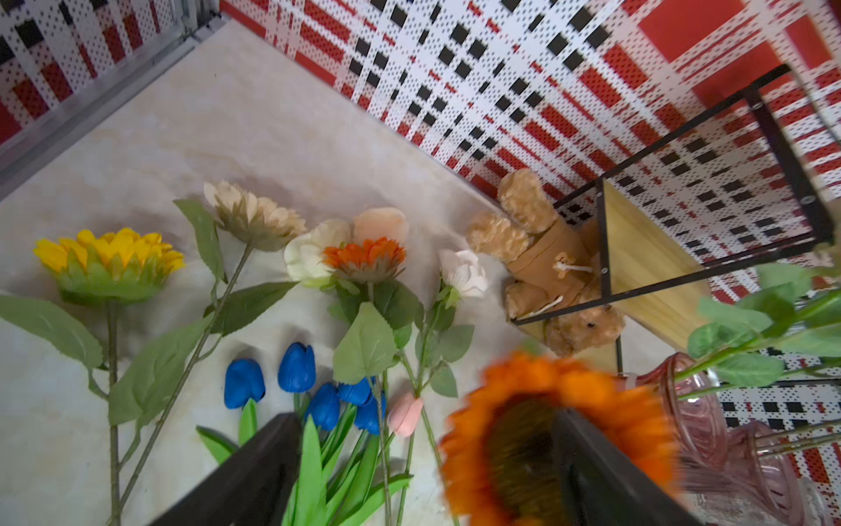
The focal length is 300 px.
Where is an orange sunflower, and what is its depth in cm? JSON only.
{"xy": [372, 261], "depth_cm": 31.0}
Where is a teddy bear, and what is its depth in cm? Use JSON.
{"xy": [544, 254], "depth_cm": 46.0}
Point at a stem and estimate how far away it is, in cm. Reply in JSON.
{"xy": [194, 358], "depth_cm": 26.3}
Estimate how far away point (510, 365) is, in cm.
15.3
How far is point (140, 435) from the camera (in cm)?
24.8
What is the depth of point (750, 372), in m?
0.259
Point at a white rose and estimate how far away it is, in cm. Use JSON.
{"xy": [462, 272], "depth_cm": 41.3}
